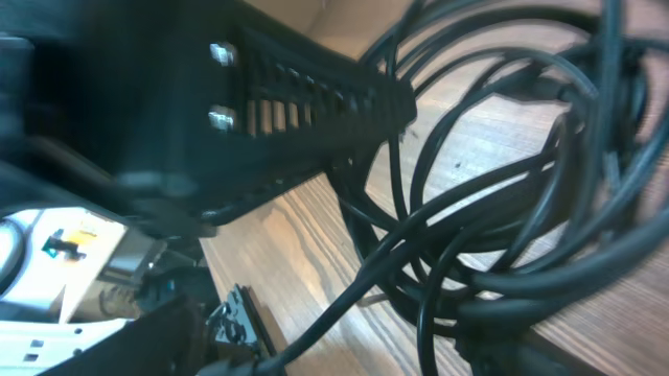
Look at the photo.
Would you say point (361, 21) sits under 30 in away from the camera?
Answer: Yes.
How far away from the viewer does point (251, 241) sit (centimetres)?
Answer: 57.1 cm.
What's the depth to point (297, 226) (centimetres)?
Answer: 49.8 cm.
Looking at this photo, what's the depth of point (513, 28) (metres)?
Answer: 0.372 m.
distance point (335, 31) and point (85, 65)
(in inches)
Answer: 27.3 in.
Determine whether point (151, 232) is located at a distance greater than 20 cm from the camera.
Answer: No.
